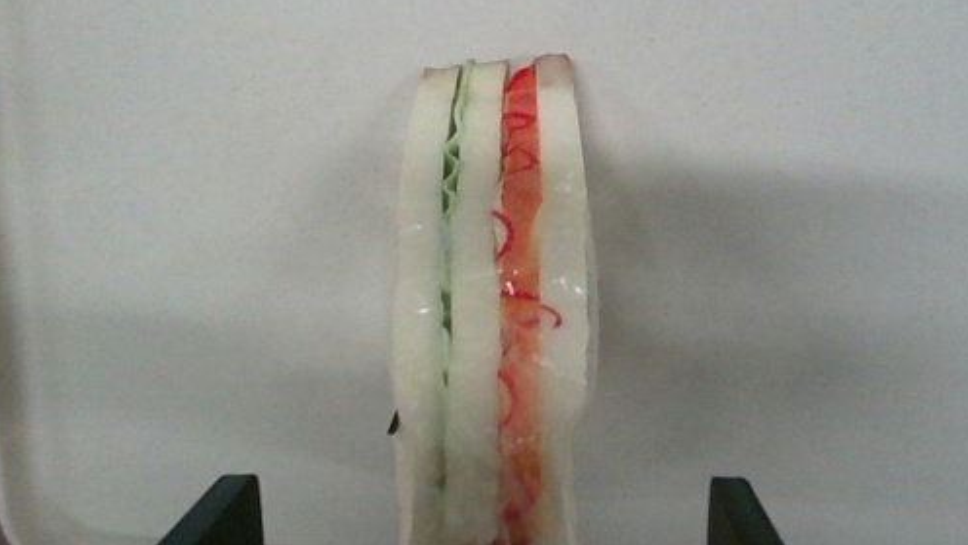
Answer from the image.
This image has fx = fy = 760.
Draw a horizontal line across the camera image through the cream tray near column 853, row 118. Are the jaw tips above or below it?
Below.

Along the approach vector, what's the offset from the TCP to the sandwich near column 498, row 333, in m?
0.018 metres.

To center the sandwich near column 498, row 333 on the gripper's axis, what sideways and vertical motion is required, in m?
0.001 metres to the right / 0.029 metres up.

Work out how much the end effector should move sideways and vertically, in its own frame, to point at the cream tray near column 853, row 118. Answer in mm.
110 millimetres to the right / 79 millimetres up.

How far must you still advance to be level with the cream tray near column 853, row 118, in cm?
8.9 centimetres.

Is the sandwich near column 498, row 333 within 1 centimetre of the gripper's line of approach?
No.

